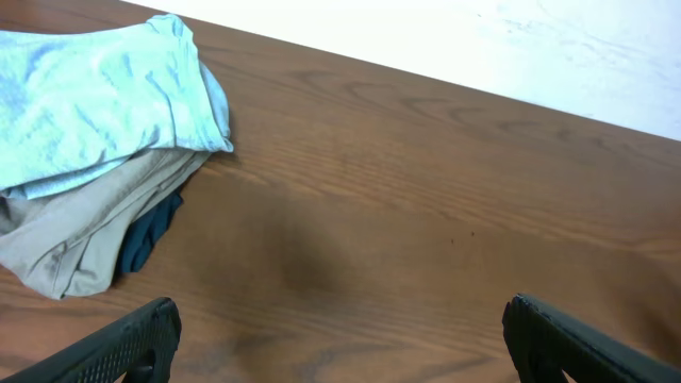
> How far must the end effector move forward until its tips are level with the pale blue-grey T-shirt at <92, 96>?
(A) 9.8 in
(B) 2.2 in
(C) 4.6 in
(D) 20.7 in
(A)
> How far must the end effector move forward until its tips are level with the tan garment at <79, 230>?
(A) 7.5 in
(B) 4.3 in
(A)
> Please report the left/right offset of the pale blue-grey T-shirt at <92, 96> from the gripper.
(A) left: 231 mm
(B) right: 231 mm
(A)
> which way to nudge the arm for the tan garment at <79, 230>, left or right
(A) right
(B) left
(B)
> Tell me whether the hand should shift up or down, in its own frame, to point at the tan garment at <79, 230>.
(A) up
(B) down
(B)
